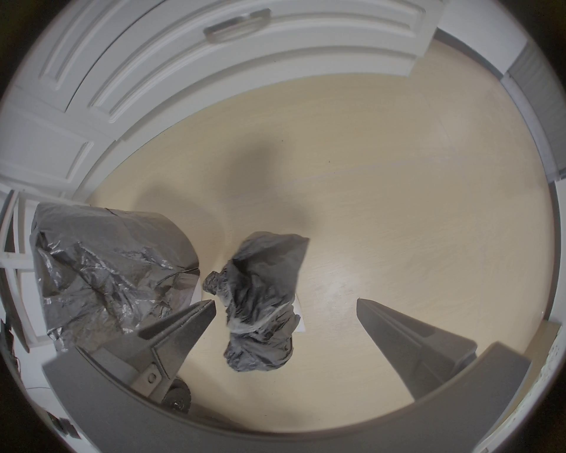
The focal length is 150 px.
> Please report the distance between the lens and point column 338, row 268. Report lengths in meters.
0.215
> What distance separates point column 337, row 233 from the camera? Report lengths in meters.
0.221
> In three-dimensional space, how far apart are point column 385, row 100 and point column 338, row 268? Report lengths in meters.
0.360
> Work out how far point column 350, row 181 is from the camera's viewpoint. Report lengths in meters.
0.225
> How far is point column 350, row 181 to point column 307, row 297? Report lengths in meters.
0.192
> Looking at this photo, what's the depth of point column 385, row 100? Report lengths in meters.
0.227
